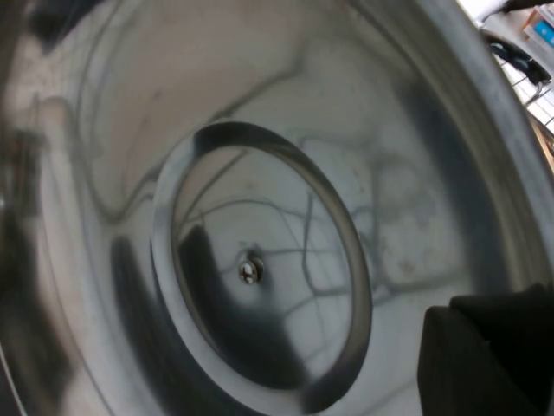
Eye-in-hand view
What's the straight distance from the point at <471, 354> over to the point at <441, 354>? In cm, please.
Around 0.5cm
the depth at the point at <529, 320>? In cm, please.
Around 10.2cm
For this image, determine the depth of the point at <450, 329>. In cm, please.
Around 9.8cm
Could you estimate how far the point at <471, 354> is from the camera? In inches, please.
Around 3.5in
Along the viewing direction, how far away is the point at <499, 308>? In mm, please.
Around 107mm
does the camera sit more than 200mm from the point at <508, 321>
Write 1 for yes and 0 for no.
0
